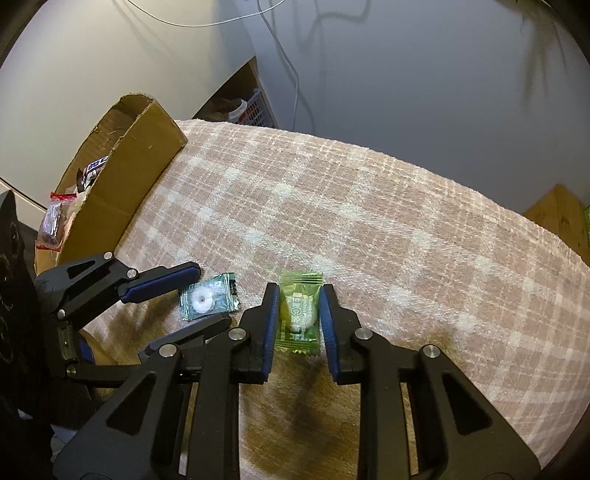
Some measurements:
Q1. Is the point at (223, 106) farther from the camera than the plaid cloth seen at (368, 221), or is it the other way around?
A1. The point at (223, 106) is more distant.

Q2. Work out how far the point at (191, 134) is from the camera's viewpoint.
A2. The camera is 20.7 cm from the point at (191, 134).

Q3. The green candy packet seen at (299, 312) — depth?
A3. It's 11.8 cm away.

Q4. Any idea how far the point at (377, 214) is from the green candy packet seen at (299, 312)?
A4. Close to 7.5 cm.

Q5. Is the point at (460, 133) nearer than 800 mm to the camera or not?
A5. Yes.

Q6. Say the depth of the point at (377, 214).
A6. I'd say 13.5 cm.

